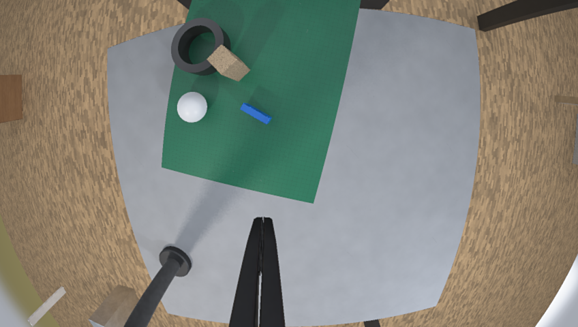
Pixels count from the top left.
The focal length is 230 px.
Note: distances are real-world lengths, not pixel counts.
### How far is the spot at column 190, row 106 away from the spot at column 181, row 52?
0.12 meters.

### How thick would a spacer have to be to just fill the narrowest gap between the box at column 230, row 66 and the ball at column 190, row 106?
0.06 meters.

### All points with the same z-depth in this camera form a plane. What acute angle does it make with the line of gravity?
76 degrees.

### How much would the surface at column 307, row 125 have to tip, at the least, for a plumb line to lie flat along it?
90 degrees.

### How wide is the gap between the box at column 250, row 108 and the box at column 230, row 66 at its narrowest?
0.05 meters.

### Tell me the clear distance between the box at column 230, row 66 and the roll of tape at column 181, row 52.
0.01 meters.

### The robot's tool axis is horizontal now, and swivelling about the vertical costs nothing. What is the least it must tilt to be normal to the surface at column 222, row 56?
90 degrees.

